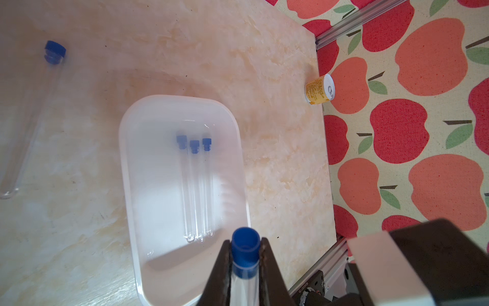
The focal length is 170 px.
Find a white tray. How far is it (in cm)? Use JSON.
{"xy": [174, 264], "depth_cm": 26.1}
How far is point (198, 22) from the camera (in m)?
0.324
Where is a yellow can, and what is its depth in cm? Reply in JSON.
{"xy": [320, 88], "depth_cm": 51.6}
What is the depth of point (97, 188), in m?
0.215
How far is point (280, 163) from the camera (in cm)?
44.6
